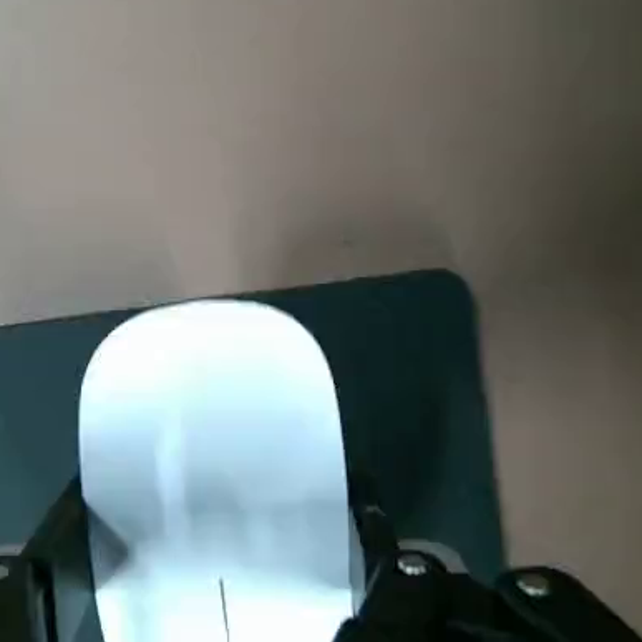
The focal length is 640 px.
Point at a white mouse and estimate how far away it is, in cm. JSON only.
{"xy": [214, 453], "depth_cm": 13.6}
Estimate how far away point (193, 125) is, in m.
0.202
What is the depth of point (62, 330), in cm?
20.8
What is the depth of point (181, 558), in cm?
13.7
